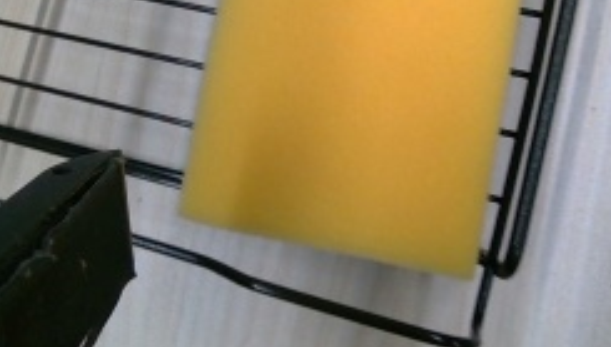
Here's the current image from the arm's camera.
The estimated depth of the sponge seen at column 370, row 46 from the camera is 0.122 m.
The photo places the spot at column 26, row 43 at a depth of 0.213 m.
Measured from the camera, the farther of the spot at column 572, row 146 and the spot at column 255, row 33 is the spot at column 572, row 146.
